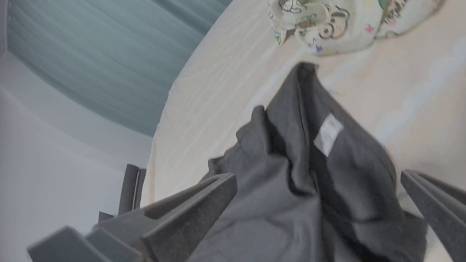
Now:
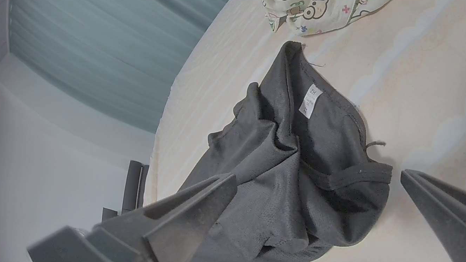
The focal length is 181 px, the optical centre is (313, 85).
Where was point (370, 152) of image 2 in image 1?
[404, 202]
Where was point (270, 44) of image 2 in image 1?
[276, 59]
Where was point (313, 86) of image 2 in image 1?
[331, 117]
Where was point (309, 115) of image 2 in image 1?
[327, 152]
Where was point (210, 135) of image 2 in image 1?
[211, 160]
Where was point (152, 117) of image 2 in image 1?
[150, 121]
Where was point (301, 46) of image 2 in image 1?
[315, 67]
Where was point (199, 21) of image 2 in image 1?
[199, 25]
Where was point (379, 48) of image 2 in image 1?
[410, 79]
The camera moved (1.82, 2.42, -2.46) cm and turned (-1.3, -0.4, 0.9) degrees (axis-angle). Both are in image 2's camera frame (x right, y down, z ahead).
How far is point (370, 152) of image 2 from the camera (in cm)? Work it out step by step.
Same point in image 1: (404, 202)
Lens distortion: too large to triangulate
Estimated depth ≈ 12.4 cm
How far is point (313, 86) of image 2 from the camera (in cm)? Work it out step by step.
Same point in image 1: (331, 117)
Lens distortion: small
Without the rotation = (331, 117) rotated by (1.3, 0.4, -0.9) degrees = (333, 113)
Disparity in y = 113 - 86 = 27 px
Pixels from centre = 113 - 85 = 28 px
Depth = (focal length × move down - pixels from centre × move ahead) / disparity = (181 × 2.42 - 28 × (-2.46)) / 27 = (438.02 - (-68.88)) / 27 = 506.9 / 27 = 18.8 cm
